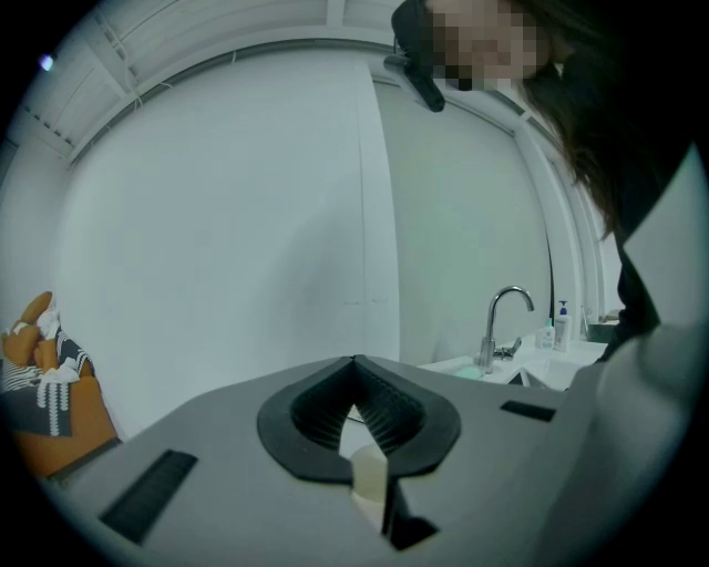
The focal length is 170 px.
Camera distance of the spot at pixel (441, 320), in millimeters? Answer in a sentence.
Measured from the camera, the spot at pixel (441, 320) is 636mm away.
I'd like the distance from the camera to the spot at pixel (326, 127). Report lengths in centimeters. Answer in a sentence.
The estimated depth of the spot at pixel (326, 127) from the camera is 47.8cm.
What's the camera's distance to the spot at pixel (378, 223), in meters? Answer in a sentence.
From the lens, the spot at pixel (378, 223) is about 0.468m away.
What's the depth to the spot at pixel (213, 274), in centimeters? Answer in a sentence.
Looking through the camera, the spot at pixel (213, 274) is about 39.5cm away.
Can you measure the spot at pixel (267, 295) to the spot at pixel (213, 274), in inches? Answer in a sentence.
Taking depth into account, the spot at pixel (267, 295) and the spot at pixel (213, 274) are 7.2in apart.
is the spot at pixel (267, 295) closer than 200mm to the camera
no
